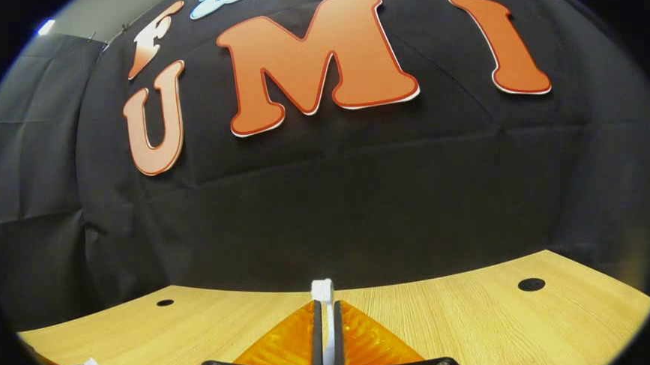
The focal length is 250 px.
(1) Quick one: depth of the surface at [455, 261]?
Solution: 415 mm
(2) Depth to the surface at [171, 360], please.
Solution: 217 mm
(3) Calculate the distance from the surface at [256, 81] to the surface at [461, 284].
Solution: 610 mm
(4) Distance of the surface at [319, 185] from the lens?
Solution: 460 mm
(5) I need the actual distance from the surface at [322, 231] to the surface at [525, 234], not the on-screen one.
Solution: 444 mm
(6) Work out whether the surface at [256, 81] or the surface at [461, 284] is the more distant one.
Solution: The surface at [256, 81]
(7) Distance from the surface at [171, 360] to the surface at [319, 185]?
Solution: 459 mm
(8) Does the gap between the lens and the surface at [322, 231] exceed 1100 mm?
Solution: Nope
